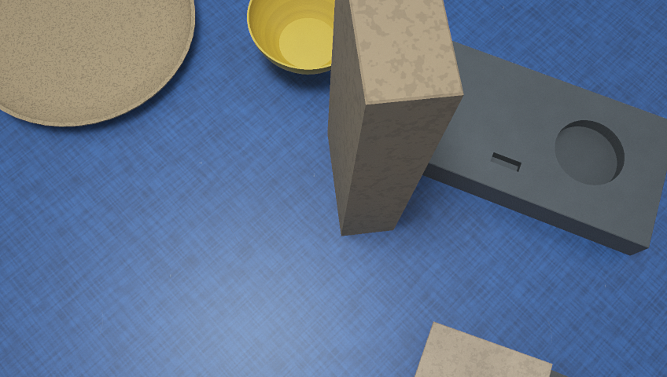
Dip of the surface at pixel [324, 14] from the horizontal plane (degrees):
49
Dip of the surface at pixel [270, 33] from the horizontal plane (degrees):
51
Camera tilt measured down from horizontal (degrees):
71
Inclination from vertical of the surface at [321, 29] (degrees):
90
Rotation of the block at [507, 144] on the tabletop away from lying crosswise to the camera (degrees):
22
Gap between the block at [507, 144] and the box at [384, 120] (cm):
1
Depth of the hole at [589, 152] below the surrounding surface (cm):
1
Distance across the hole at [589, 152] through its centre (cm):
5
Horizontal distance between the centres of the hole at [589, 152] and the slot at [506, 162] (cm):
6
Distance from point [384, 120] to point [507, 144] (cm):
19
